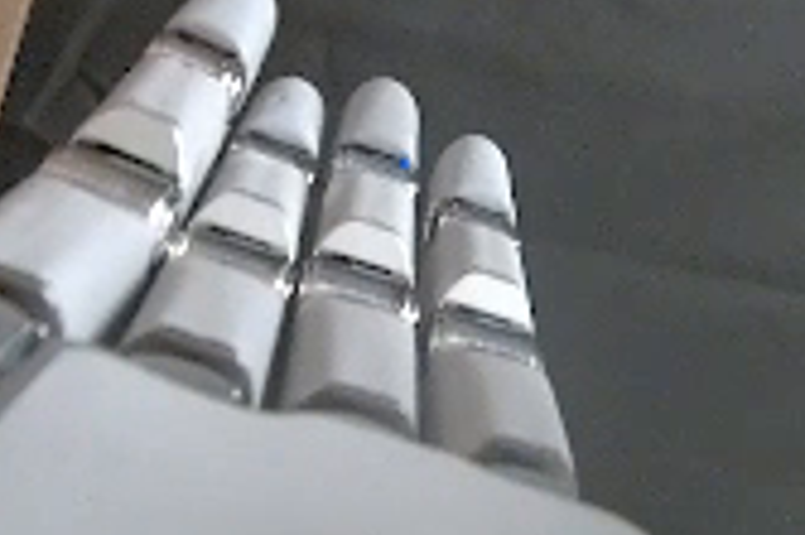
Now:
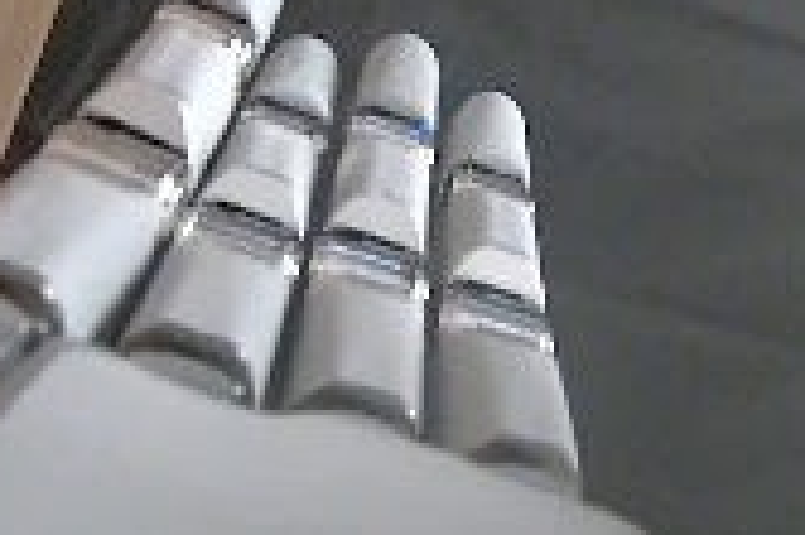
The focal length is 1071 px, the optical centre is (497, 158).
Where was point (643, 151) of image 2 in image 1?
[706, 99]
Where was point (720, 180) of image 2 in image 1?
[793, 126]
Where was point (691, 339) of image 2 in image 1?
[772, 307]
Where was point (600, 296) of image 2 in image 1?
[650, 263]
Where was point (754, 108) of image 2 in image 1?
out of view
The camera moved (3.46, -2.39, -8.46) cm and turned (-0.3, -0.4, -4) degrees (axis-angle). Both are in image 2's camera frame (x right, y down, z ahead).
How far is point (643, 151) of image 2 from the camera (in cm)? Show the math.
Match in image 1: (706, 99)
Lens distortion: small
Without the rotation = (706, 99) rotated by (0.3, 0.4, 4) degrees = (718, 108)
Shift in x = 718 − 643 = 75 px
Pixels from centre = 718 − 497 = 221 px
Depth = (focal length × move right − pixels from centre × move ahead) ÷ shift = (1071 × 3.46 − 221 × (-8.46)) ÷ 75 = (3705.66 − (-1869.66)) ÷ 75 = 5575.32 ÷ 75 = 74.3 cm
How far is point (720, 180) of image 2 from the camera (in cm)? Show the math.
Match in image 1: (793, 126)
Lens distortion: small
Without the rotation = (793, 126) rotated by (0.3, 0.4, 4) degrees = (803, 141)
Shift in x = 803 − 720 = 83 px
Pixels from centre = 803 − 497 = 306 px
Depth = (focal length × move right − pixels from centre × move ahead) ÷ shift = (1071 × 3.46 − 306 × (-8.46)) ÷ 83 = (3705.66 − (-2588.76)) ÷ 83 = 6294.42 ÷ 83 = 75.8 cm
